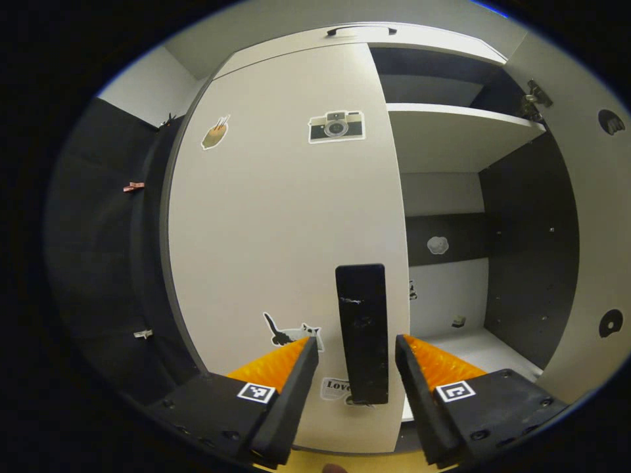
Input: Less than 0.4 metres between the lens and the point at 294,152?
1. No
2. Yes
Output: 2.
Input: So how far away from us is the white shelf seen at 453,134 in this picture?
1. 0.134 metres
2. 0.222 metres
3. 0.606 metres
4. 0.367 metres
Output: 2.
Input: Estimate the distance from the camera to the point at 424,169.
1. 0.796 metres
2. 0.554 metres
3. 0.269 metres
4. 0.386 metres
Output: 4.
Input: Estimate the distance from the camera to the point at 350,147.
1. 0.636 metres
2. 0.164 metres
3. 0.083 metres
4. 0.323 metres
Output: 2.
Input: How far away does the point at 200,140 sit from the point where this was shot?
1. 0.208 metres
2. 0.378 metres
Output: 1.
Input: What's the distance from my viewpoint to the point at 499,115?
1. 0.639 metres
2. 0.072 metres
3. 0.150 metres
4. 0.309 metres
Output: 3.
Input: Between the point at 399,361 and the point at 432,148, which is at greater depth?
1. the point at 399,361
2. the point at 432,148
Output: 2.
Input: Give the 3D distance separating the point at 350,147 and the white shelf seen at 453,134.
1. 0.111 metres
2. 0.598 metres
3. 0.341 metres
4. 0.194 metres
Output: 4.
